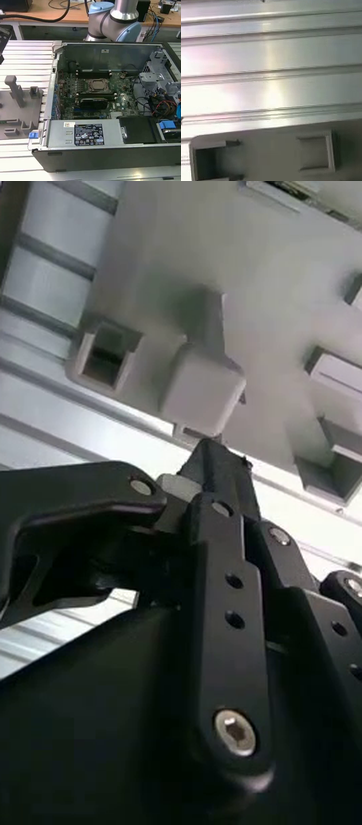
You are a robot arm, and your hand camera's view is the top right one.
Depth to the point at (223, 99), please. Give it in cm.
~38.4 cm
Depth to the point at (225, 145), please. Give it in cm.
~33.3 cm
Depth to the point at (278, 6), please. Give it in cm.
~38.7 cm
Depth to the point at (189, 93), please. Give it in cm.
~39.1 cm
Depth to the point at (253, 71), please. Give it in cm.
~38.3 cm
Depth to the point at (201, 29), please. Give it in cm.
~39.7 cm
